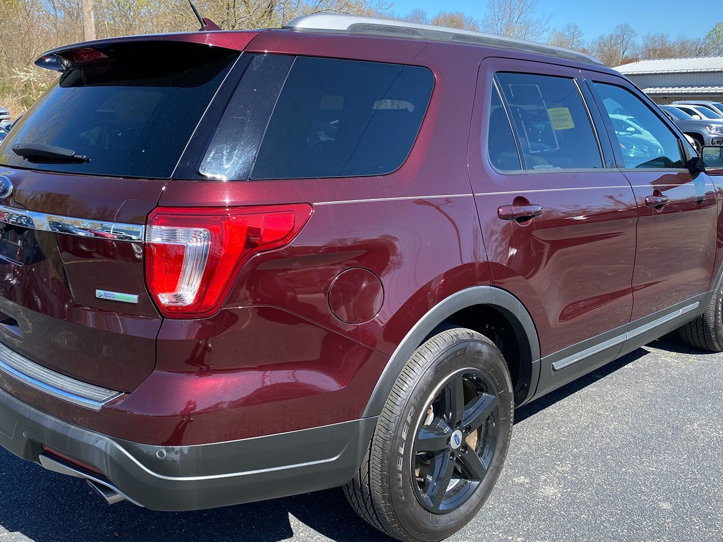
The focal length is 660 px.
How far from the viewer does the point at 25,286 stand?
2.24 m

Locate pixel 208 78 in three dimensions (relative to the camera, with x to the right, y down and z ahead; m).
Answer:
(-0.49, -0.62, 2.11)

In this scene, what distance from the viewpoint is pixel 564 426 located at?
3591mm

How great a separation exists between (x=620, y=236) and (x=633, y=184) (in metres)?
0.33

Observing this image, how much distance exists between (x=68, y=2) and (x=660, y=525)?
173ft

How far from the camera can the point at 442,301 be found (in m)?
2.38

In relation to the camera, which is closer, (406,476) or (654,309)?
(406,476)

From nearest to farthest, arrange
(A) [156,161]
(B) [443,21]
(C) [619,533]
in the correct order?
(A) [156,161], (C) [619,533], (B) [443,21]

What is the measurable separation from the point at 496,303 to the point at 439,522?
0.87 metres

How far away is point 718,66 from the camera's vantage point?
6003 cm

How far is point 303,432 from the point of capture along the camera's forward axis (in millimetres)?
2096

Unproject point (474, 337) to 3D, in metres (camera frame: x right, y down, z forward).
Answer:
(0.44, 0.26, 2.57)

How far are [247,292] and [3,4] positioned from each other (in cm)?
5159

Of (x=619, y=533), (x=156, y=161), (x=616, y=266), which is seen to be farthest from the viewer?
(x=616, y=266)

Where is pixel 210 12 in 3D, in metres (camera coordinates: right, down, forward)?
(-5.41, -9.26, 23.33)

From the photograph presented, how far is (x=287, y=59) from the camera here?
2.15 metres

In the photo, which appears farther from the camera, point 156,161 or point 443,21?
point 443,21

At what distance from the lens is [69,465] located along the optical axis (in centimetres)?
213

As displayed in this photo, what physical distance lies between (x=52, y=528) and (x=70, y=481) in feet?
1.18

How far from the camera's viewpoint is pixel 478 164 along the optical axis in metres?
2.60

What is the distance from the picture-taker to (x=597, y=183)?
10.4 ft

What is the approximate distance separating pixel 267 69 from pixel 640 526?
7.58ft

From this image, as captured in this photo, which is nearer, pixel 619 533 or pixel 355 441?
pixel 355 441
